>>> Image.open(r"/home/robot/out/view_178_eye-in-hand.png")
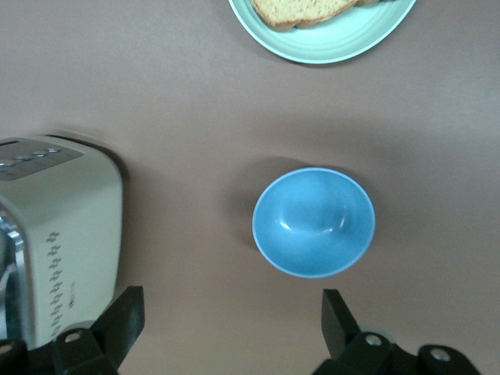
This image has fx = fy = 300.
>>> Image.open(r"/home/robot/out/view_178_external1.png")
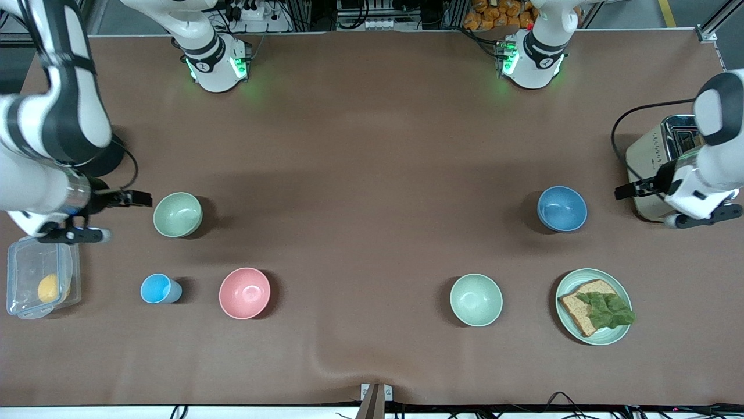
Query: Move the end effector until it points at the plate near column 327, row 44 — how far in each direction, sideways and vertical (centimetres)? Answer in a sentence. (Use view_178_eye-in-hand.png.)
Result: Shift it 9.0cm to the right and 20.4cm up.
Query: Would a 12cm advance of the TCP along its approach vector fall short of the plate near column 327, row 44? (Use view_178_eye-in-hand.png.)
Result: Yes
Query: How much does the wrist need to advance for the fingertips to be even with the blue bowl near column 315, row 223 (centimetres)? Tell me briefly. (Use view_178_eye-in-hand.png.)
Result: 22.7cm along the approach axis.
